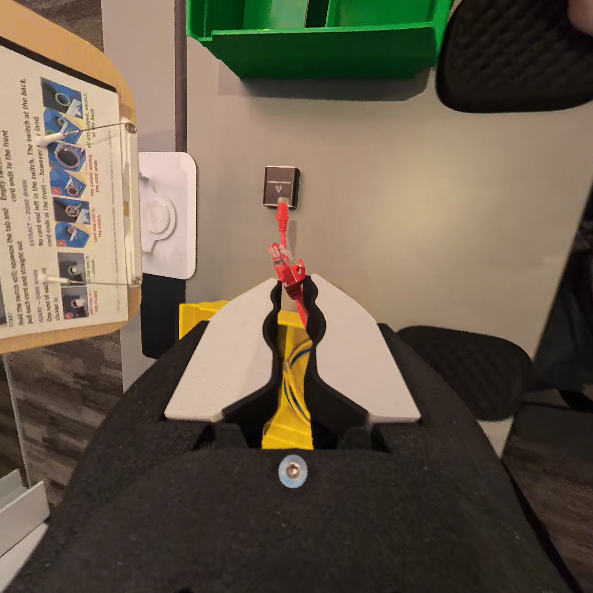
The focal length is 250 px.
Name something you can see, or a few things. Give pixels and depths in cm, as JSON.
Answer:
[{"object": "wooden board", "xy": [126, 96], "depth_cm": 31.0}, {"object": "switch", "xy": [281, 186], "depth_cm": 38.2}, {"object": "instruction sheet", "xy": [64, 199], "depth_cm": 28.2}]

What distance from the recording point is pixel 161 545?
0.131ft

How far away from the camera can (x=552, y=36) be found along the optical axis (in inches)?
10.70

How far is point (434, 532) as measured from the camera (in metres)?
0.042

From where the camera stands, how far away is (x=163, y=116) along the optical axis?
1.449 ft

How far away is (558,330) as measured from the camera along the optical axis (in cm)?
44.5

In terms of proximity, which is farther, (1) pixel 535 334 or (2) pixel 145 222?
(2) pixel 145 222

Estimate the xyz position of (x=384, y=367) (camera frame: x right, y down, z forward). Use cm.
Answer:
(2.7, 2.2, 7.7)

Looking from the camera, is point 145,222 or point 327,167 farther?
point 145,222

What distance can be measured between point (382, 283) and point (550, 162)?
24.2 centimetres

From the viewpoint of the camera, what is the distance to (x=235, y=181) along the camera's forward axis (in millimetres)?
425

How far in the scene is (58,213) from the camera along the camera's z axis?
0.925 ft

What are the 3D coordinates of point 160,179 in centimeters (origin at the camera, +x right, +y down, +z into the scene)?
(-25.3, -21.7, 46.1)

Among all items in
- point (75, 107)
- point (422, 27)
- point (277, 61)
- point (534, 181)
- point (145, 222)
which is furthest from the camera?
point (145, 222)

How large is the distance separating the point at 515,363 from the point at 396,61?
41.2cm

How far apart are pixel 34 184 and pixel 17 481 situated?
364.2 centimetres

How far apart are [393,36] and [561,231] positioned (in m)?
0.302

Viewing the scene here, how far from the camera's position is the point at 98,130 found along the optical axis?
29.1 cm
